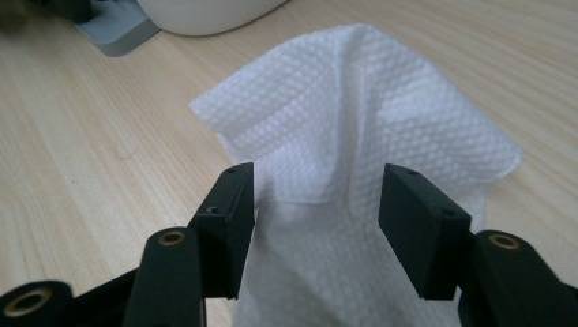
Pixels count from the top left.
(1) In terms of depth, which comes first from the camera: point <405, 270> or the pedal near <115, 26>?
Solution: point <405, 270>
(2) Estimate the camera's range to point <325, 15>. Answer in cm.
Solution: 17.3 cm
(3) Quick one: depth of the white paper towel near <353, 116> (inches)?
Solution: 4.1 in
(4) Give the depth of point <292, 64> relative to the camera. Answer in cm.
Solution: 10.3 cm
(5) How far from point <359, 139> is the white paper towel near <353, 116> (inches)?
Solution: 0.4 in
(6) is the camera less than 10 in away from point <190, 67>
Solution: yes
